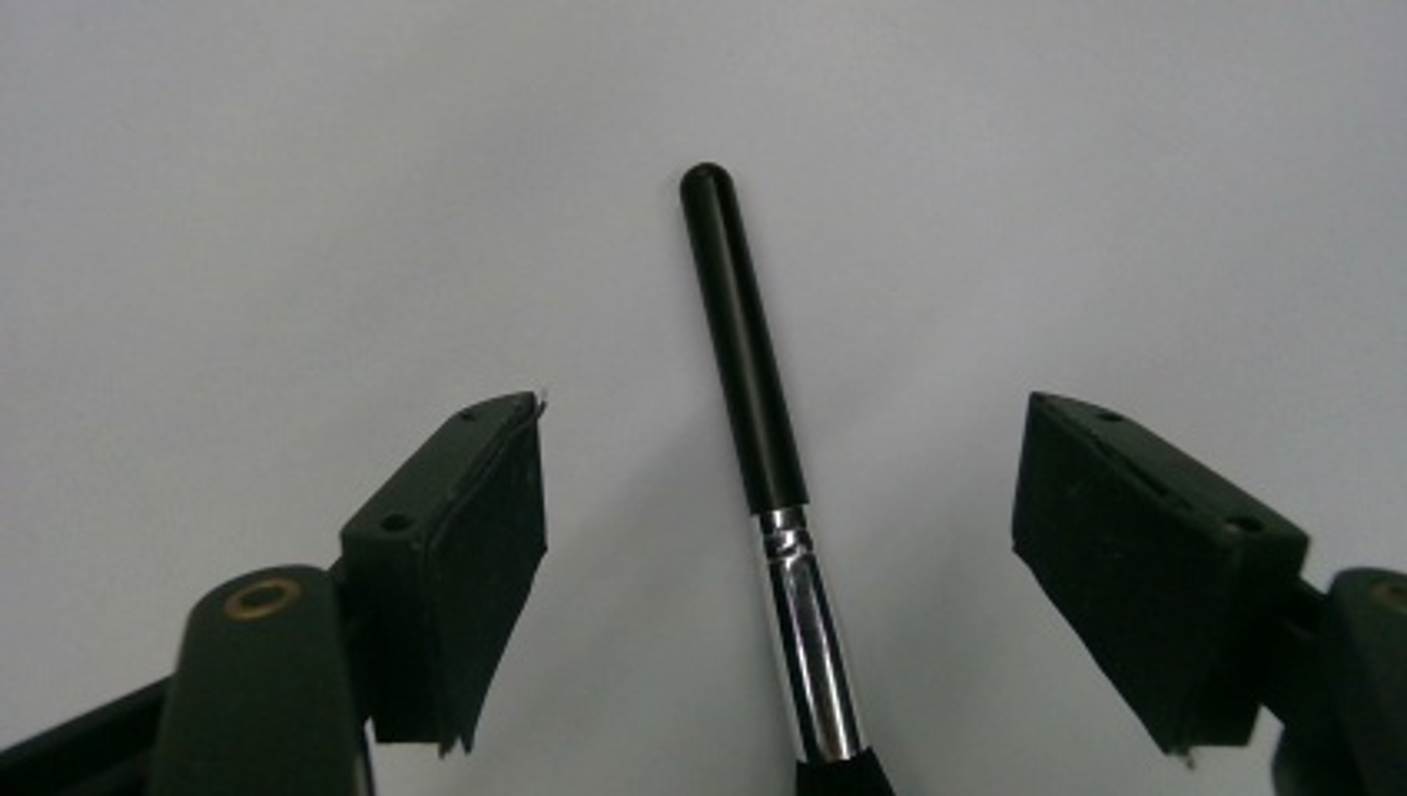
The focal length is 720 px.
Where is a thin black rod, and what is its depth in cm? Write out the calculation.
Location: (764, 439)
Opposite edges: (704, 163), (779, 507)
Apparent size = sqrt((779 - 704)^2 + (507 - 163)^2) = 352 px
Real size ≈ 7.3 cm
Distance from the camera = focal length * real size / apparent size = 720 * 7.3 / 352 = 14.9 cm
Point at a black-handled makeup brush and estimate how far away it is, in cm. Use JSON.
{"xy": [837, 764], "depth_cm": 12.9}
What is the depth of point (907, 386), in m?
0.148
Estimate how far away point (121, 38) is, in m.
0.177
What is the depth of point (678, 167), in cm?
16.0
